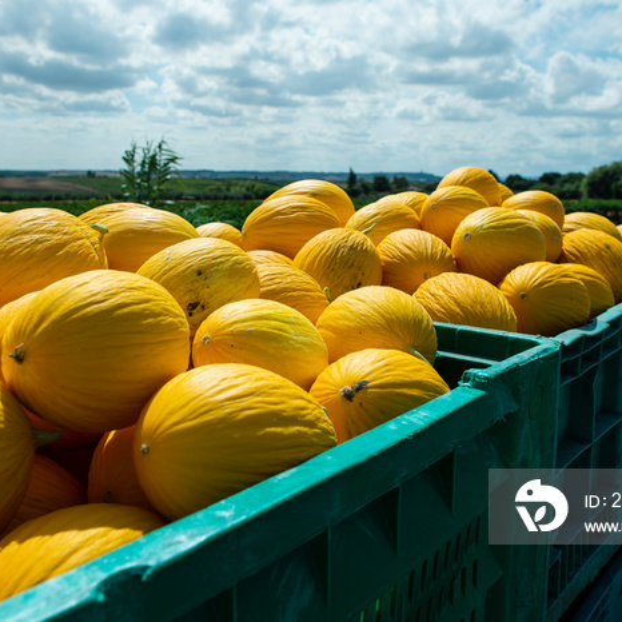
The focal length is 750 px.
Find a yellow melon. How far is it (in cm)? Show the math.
Pixel: (224, 435)
Edges: (136, 465), (318, 403)
Apparent span = sqrt((318 - 136)^2 + (465 - 403)^2) = 192 px
True span ≈ 21.0 cm
Depth = focal length * true span / apparent span = 750 * 21.0 / 192 = 82.0 cm
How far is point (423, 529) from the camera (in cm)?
82.5
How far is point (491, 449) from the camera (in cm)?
84.7
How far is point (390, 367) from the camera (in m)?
0.851
